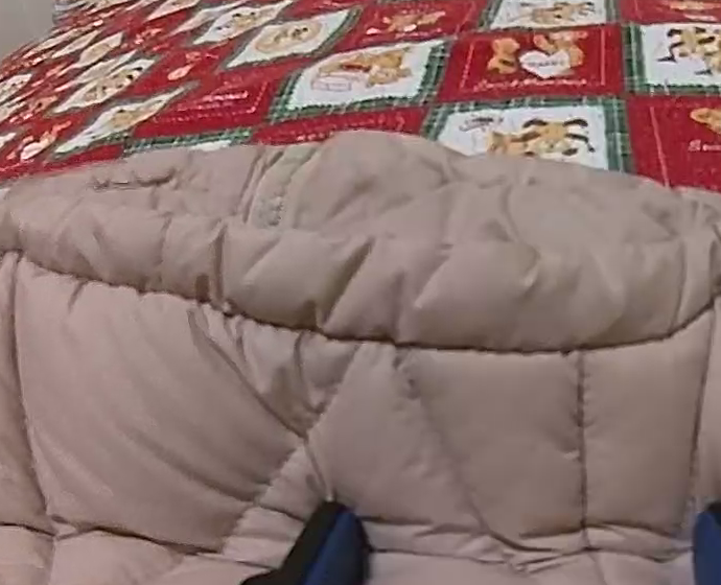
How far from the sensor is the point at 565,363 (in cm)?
11.2

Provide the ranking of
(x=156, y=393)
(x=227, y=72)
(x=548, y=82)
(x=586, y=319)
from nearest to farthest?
(x=586, y=319)
(x=156, y=393)
(x=548, y=82)
(x=227, y=72)

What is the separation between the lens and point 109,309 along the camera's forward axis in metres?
0.14

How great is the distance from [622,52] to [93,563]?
1.079ft

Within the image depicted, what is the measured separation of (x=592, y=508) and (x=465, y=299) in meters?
0.05

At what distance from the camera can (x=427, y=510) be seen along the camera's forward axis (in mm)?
118

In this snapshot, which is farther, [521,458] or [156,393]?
[156,393]

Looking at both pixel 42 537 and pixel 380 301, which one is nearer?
pixel 380 301

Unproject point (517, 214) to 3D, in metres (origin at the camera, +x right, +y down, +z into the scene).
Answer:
(0.031, -0.016, 0.125)

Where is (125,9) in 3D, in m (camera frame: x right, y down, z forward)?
(-0.399, -0.450, 0.921)

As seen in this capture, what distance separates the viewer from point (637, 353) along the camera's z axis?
0.11m

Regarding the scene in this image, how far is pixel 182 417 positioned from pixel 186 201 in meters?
0.05

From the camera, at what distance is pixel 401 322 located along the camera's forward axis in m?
0.12

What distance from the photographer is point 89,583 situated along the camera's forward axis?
5.07 inches

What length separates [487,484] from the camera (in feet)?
0.38

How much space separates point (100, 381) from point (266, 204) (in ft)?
0.18

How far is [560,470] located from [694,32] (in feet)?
1.01

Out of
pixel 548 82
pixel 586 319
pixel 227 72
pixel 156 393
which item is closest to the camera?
pixel 586 319

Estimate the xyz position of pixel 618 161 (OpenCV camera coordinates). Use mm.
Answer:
(97, -53, 232)

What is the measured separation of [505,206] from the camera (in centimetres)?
12.8

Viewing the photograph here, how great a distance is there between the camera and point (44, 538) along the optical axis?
145mm

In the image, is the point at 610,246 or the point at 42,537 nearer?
the point at 610,246
